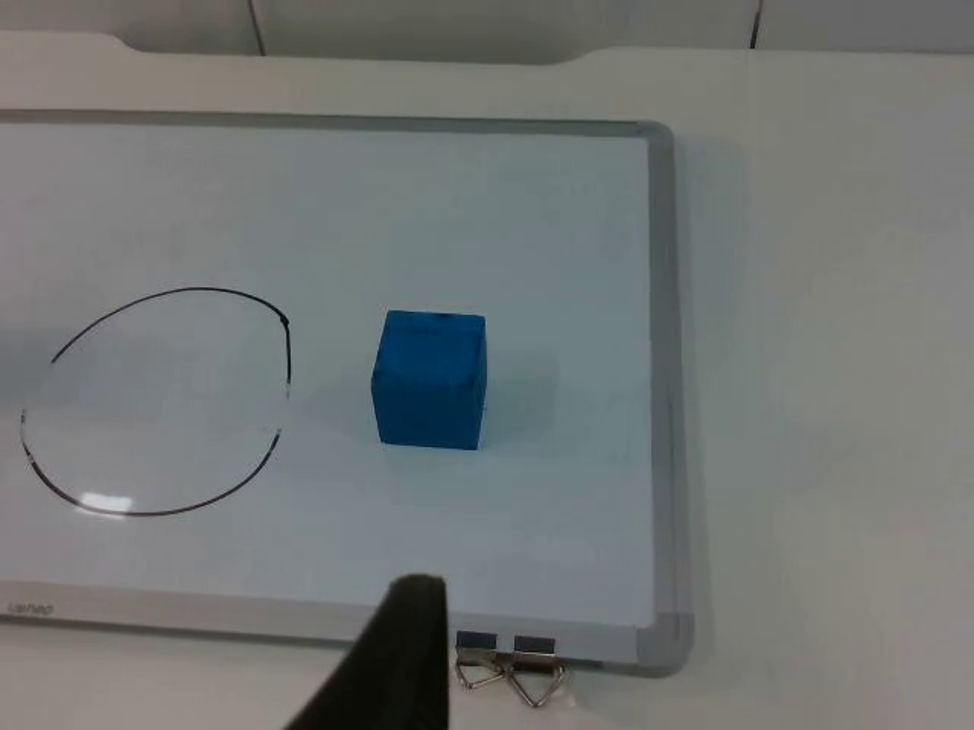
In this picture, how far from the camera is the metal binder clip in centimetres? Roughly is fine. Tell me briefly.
The metal binder clip has a depth from the camera of 40 cm.
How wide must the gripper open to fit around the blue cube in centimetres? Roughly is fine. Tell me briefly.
From the image, the width of the blue cube is estimated at 6 cm.
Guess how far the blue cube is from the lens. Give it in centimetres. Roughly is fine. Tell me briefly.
The range from the camera to the blue cube is 44 cm.
